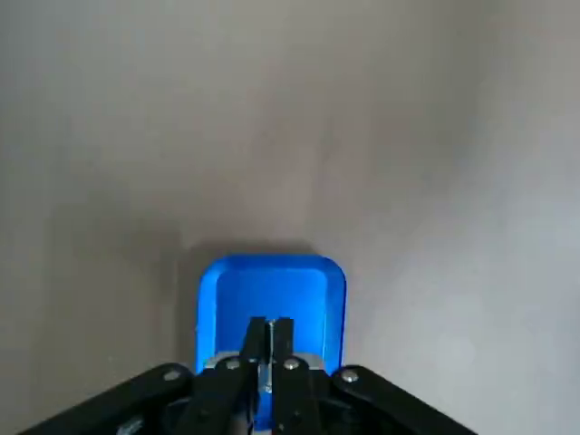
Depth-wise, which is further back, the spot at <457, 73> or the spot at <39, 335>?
The spot at <457, 73>.
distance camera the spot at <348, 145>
Approximately 0.211 m.
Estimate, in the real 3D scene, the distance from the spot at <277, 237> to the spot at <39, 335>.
Approximately 0.137 m.
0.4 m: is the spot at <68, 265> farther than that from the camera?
No.
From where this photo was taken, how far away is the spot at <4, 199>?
Approximately 0.174 m.
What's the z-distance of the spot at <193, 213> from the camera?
Approximately 0.196 m.
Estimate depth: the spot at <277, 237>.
Approximately 0.206 m.
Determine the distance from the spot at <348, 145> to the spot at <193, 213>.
Approximately 0.099 m.
